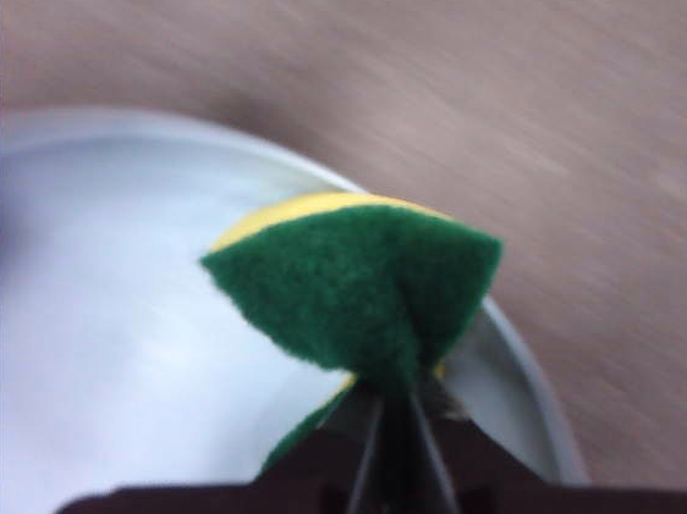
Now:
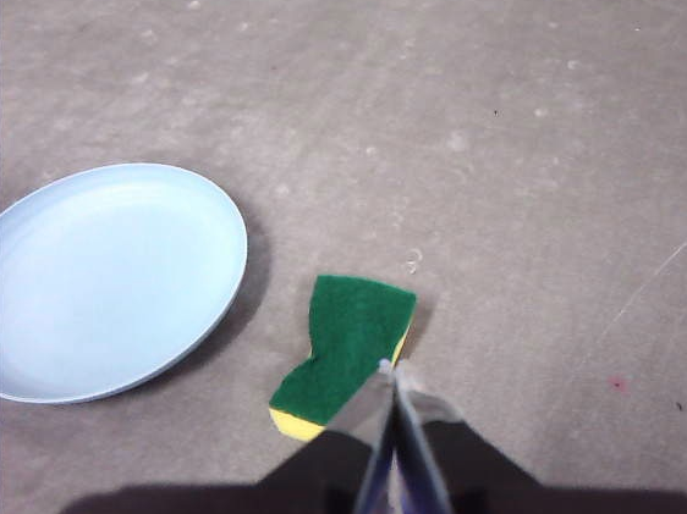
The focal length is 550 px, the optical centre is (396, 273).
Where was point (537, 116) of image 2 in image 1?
out of view
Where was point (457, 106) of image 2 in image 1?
[685, 120]
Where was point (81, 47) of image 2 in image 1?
out of view
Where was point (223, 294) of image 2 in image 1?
hidden
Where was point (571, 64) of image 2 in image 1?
out of view
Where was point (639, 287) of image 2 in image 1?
out of view
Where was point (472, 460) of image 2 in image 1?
on the gripper
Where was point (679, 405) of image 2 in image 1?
out of view
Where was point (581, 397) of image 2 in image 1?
out of view
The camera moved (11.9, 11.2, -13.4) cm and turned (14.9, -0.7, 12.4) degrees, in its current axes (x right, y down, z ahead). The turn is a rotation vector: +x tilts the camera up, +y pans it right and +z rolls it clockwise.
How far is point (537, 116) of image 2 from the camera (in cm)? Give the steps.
Match in image 1: out of view, so can't triangulate
Estimated depth ~ 49.8 cm
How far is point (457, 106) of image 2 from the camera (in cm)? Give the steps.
Match in image 1: (685, 120)
Lens distortion: small
Corrected for the turn = (685, 120) rotated by (-14.9, 0.7, -12.4) degrees = (656, 209)
Parallax in x = 656 - 457 = 199 px
Pixels from centre = 656 - 396 = 260 px
Depth = (focal length * move right - pixels from centre * move ahead) / parallax = (550 * 11.9 - 260 * (-13.4)) / 199 = (6545 - (-3484)) / 199 = 10029 / 199 = 50.4 cm
